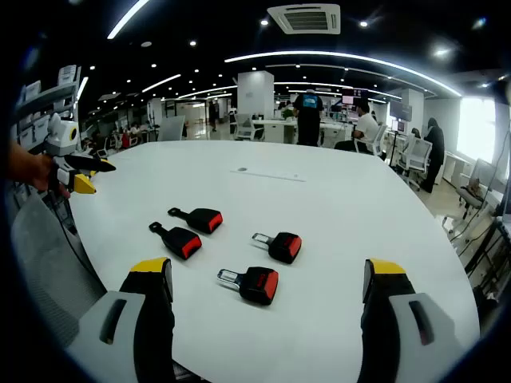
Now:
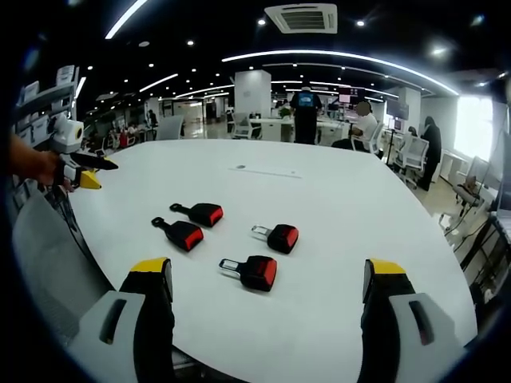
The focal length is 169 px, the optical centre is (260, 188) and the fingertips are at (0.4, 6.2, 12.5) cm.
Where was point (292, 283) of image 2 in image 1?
[293, 295]
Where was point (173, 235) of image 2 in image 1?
[171, 242]
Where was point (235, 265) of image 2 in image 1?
[235, 276]
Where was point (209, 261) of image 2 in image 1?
[207, 270]
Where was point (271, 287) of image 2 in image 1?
[271, 301]
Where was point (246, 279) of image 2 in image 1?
[245, 292]
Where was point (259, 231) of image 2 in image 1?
[260, 239]
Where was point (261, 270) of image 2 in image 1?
[261, 283]
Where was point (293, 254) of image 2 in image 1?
[295, 264]
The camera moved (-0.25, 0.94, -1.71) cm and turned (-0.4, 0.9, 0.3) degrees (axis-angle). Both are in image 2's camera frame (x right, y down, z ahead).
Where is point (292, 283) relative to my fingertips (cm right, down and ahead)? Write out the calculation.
In image 1: (293, 295)
Lens distortion: too large to triangulate
Estimated depth ~ 22.7 cm
Right of the camera ~ 4.9 cm
Down from the camera ~ 14.6 cm
From the fingertips = (right, down, depth) - fingertips = (4.9, 14.6, 22.7) - (0.4, 6.2, 12.5) = (4.5, 8.4, 10.2) cm
Is that point where the fingertips would close? no
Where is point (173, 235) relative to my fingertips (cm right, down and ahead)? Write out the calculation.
In image 1: (171, 242)
Lens distortion: too large to triangulate
Estimated depth ~ 28.0 cm
Right of the camera ~ -16.4 cm
Down from the camera ~ 8.9 cm
From the fingertips = (right, down, depth) - fingertips = (-16.4, 8.9, 28.0) - (0.4, 6.2, 12.5) = (-16.8, 2.7, 15.5) cm
Is that point where the fingertips would close? no
